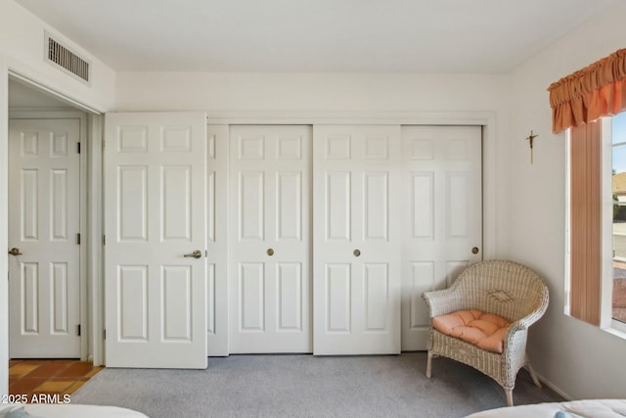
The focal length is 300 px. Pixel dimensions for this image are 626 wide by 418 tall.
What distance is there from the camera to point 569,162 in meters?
2.08

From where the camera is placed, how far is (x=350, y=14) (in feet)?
5.95

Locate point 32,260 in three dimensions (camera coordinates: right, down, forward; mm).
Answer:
(-2413, 446, 2623)

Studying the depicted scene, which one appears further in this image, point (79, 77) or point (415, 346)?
point (415, 346)

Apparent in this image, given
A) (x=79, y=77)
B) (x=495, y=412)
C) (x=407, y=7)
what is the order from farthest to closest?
(x=79, y=77)
(x=407, y=7)
(x=495, y=412)

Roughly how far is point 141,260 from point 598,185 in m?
3.19

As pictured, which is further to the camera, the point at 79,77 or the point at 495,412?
the point at 79,77

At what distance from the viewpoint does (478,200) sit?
2730 mm

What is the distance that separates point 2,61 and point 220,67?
1.30m

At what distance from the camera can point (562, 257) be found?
83.0 inches

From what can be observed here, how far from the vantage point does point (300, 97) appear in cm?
261

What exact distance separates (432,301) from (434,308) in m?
0.06

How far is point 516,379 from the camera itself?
7.50 feet

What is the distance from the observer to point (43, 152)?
8.62ft

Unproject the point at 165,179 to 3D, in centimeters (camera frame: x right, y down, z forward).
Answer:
(-117, -23, 243)

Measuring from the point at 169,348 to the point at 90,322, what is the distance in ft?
2.61

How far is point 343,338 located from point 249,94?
2244mm

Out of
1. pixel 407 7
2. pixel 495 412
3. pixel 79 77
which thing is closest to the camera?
pixel 495 412

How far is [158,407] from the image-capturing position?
198 cm

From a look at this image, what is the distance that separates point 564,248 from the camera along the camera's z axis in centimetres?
209

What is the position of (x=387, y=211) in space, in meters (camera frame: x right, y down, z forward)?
(0.65, 0.03, 2.65)

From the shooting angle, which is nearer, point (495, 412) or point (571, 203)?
point (495, 412)

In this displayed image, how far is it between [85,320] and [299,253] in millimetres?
1922
